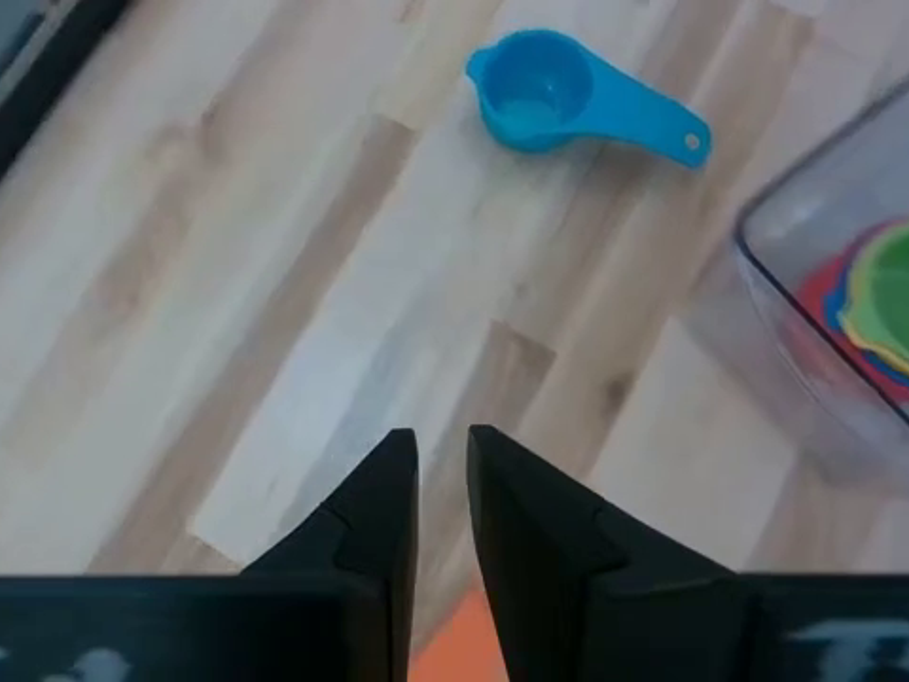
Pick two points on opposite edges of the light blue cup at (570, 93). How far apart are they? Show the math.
Real span ≈ 11.5 cm
Opposite edges: (474, 85), (682, 104)
Span in the image = √((682 − 474)² + (104 − 85)²) = 209 px
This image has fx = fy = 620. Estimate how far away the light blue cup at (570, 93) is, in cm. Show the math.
Distance = focal length × real span ÷ span in the image = 620 × 11.5 ÷ 209 = 34.1 cm
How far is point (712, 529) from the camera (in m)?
0.31
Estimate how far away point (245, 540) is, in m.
0.33
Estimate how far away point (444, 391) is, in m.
0.34
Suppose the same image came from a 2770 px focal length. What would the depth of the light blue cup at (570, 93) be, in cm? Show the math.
Distance = focal length × real span ÷ span in the image = 2770 × 11.5 ÷ 209 = 152.4 cm
